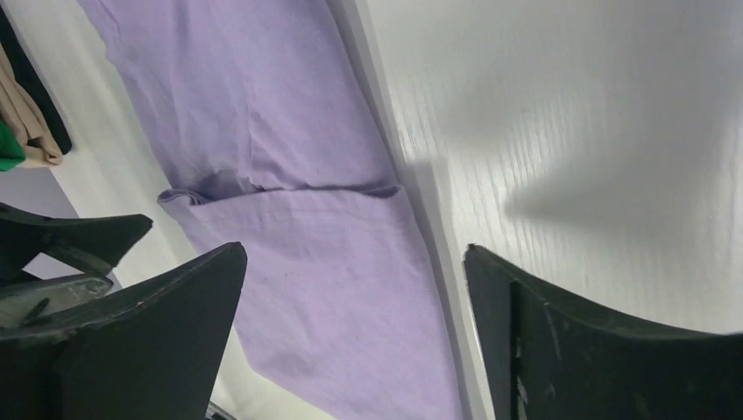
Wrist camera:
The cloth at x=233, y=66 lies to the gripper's left.
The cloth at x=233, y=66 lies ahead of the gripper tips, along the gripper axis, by 11.8 centimeters.
